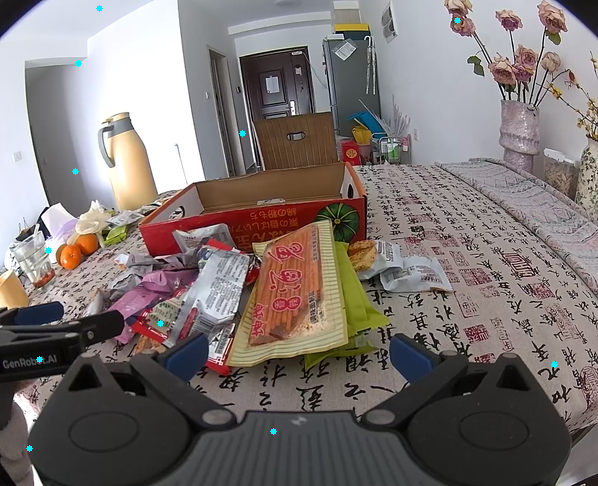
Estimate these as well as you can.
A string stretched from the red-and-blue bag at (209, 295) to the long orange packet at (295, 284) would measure 7.6 cm.
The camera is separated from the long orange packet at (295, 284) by 24.2 cm.
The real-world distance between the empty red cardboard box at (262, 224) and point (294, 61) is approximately 490.2 cm.
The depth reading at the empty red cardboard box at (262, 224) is 35.2 cm.
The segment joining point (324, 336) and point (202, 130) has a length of 316.8 cm.
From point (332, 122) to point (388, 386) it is 135.0 cm.
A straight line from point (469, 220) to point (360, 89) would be 295.7 cm long.
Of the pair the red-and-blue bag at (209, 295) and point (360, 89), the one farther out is point (360, 89).
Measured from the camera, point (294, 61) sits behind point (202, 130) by 108.1 cm.
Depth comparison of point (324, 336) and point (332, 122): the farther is point (332, 122).
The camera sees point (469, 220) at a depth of 40.2 cm.
